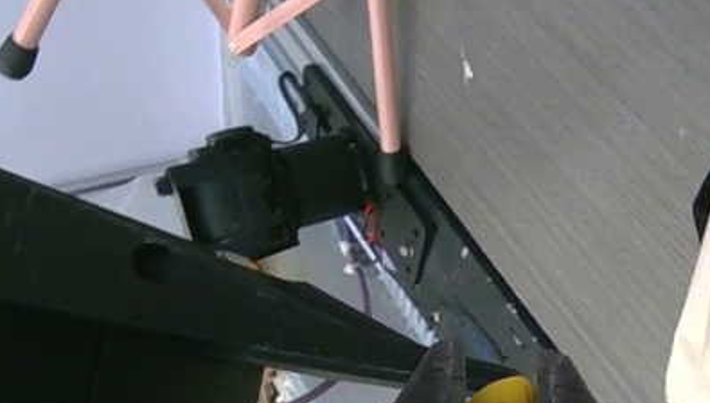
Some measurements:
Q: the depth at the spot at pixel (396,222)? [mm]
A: 576 mm.
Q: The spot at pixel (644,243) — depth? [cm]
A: 35.2 cm.
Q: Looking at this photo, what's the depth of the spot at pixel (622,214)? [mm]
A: 360 mm.
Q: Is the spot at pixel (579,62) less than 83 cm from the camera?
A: Yes.
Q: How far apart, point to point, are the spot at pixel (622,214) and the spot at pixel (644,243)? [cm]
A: 1.8 cm.
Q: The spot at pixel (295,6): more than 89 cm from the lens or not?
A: No.
